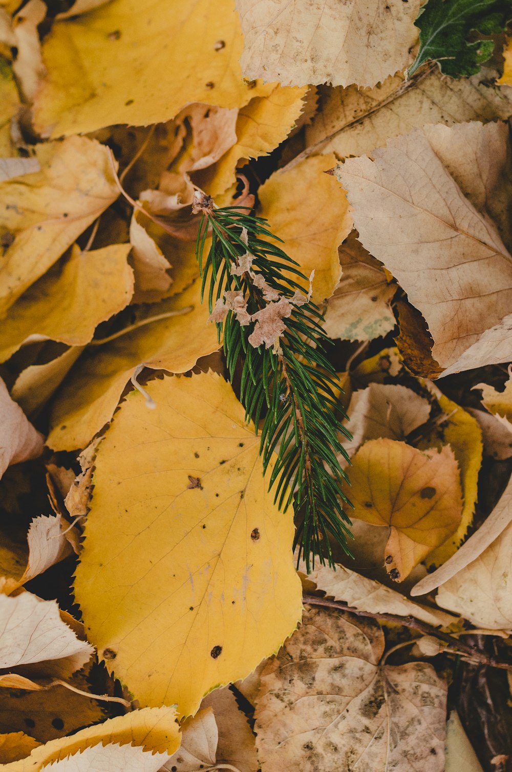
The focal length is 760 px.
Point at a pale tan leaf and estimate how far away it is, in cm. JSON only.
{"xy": [369, 594], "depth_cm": 21.4}
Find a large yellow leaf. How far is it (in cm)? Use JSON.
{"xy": [184, 546], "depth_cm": 20.8}
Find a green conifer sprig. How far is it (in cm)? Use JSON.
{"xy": [279, 375], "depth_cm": 18.0}
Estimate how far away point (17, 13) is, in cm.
23.5
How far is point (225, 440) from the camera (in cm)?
21.2
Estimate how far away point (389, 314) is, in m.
0.218
